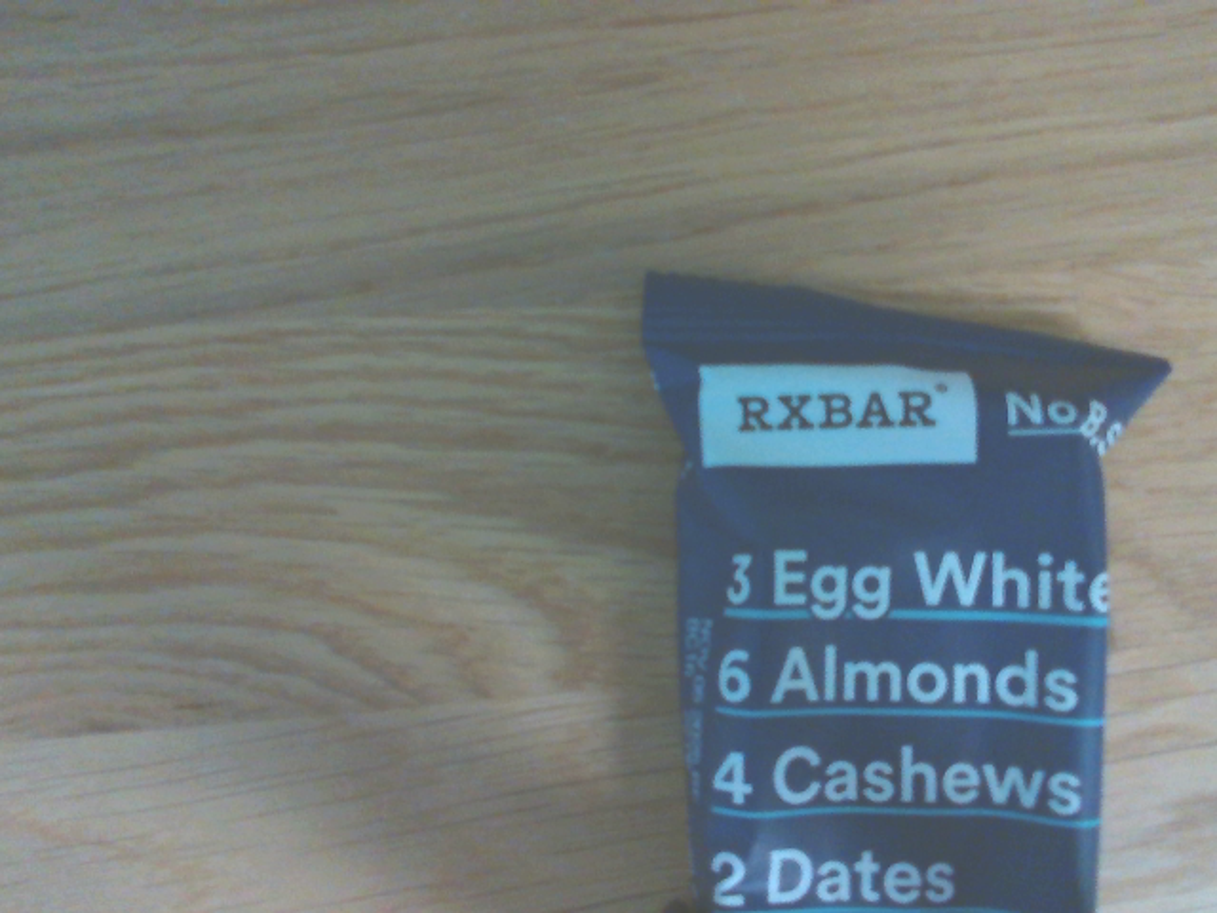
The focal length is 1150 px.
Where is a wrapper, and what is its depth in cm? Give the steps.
Pixel: (894, 628)
Edge pixels: (680, 592), (1108, 635)
Span in the image = sqrt((1108 - 680)^2 + (635 - 592)^2) = 430 px
Real span: about 5.1 cm
Depth = focal length * real span / span in the image = 1150 * 5.1 / 430 = 13.6 cm
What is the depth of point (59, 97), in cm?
14.9
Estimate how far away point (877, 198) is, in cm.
15.4
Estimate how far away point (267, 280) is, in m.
0.150
